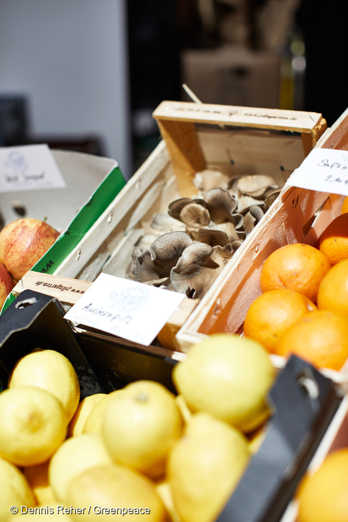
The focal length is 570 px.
> Would you mind estimating how wide the oyster mushroom at (210, 217) is, in m? Leave out the unit.
0.101
> What's the actual width across the lemon at (226, 379), in m? Leave out the unit.
0.069
> Could you check which is nearer to the camera, the orange fruit at (275, 315) or the mushroom cap at (199, 269)?
orange fruit
